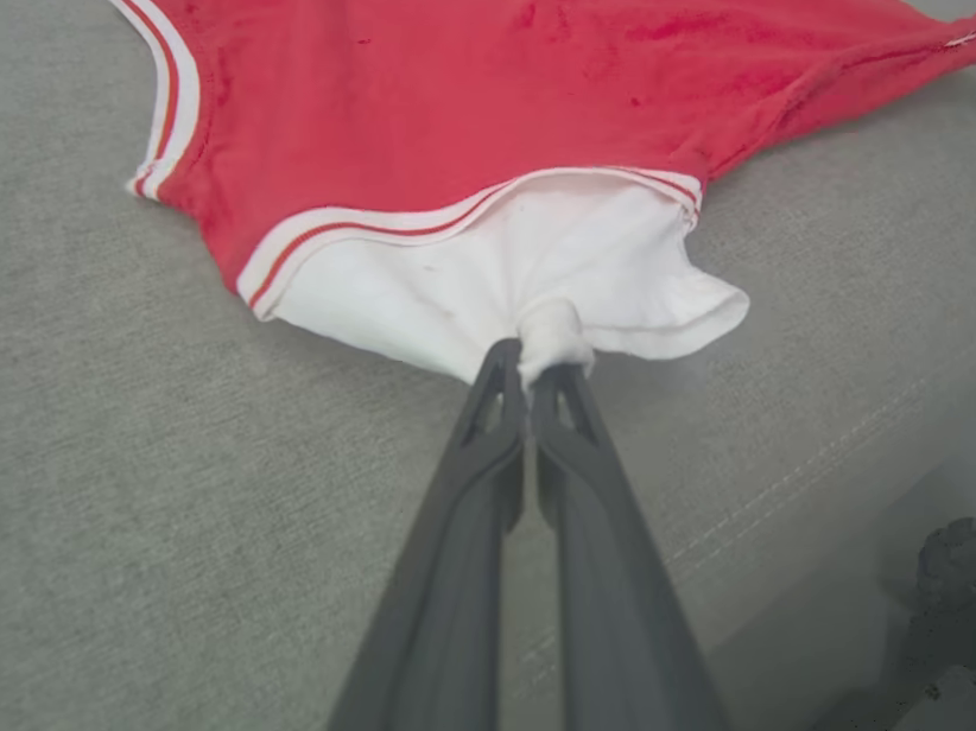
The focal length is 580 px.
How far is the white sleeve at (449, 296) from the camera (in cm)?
17.6
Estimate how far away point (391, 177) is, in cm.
22.1
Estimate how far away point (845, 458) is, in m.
0.229
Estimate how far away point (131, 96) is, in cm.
24.0
